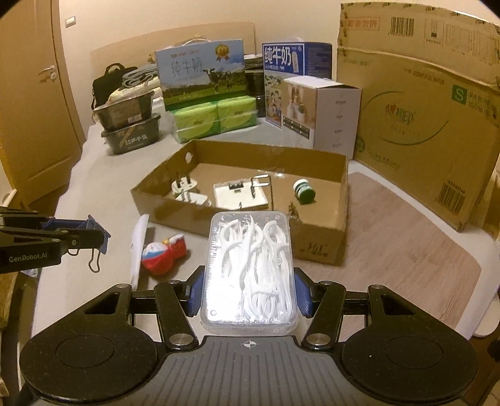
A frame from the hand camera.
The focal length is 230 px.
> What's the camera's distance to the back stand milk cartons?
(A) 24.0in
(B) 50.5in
(A)
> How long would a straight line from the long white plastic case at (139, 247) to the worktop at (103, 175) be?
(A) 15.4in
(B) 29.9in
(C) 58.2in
(A)
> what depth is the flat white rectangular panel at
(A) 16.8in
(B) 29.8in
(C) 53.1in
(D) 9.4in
(A)
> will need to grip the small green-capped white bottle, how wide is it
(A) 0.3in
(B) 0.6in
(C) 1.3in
(C)
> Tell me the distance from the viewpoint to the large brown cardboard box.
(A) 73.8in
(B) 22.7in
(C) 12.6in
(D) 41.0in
(C)
